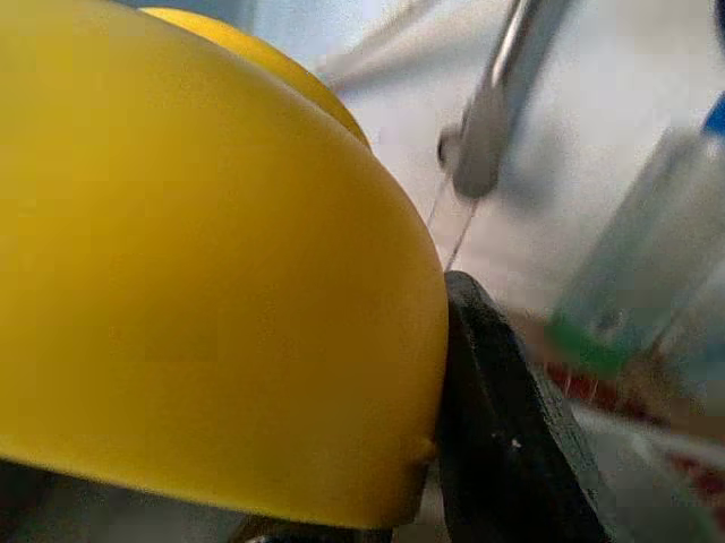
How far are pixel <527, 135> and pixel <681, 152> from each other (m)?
0.089 meters
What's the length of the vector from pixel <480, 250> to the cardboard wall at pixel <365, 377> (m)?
Not visible
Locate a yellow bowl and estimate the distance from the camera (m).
<194, 273>, 0.052 meters
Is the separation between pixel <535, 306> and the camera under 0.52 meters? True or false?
True
